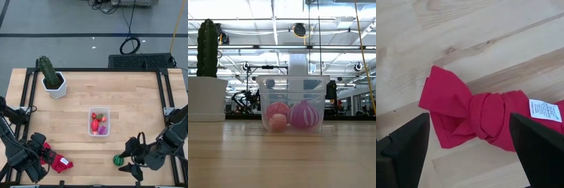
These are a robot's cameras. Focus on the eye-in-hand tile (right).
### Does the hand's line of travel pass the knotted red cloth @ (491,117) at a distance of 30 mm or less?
No

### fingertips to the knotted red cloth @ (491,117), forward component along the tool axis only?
10.0 cm

